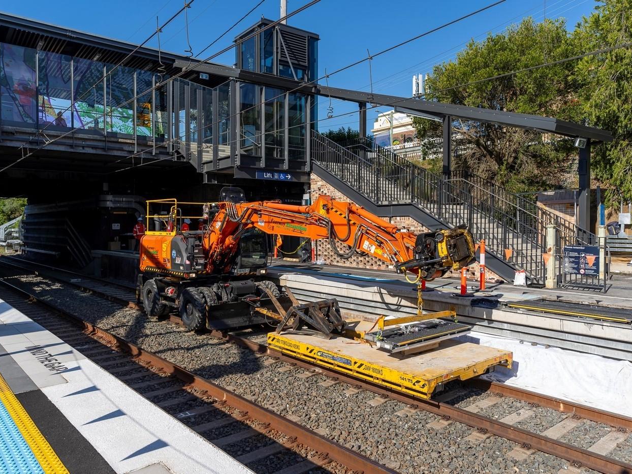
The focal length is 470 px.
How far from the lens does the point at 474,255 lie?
23.7ft

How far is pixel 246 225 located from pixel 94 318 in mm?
5927

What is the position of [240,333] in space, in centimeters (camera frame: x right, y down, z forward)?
(-181, 231, 1141)

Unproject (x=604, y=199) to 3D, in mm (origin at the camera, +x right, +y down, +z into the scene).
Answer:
(11935, -1531, 19204)

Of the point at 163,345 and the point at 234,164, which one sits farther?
the point at 234,164

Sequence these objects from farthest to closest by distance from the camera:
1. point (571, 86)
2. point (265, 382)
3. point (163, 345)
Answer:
1. point (571, 86)
2. point (163, 345)
3. point (265, 382)

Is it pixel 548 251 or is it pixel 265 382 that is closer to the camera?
pixel 265 382

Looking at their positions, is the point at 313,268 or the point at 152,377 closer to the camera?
the point at 152,377

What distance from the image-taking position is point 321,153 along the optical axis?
21.5 metres

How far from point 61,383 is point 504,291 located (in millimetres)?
9373

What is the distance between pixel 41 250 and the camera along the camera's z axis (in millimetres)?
34167

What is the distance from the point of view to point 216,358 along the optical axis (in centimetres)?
937

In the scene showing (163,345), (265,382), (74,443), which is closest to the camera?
(74,443)

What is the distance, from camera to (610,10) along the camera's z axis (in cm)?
1886

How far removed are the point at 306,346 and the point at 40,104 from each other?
17.2m

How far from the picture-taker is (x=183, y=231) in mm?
12171

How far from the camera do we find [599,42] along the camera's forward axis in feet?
63.9

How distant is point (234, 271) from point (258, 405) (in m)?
5.55

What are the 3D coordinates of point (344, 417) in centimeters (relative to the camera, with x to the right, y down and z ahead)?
(39, 248, 648)

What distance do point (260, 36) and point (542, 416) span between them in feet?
69.2

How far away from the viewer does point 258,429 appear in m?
6.18

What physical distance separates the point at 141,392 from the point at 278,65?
18.7 meters

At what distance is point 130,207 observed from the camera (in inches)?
1040
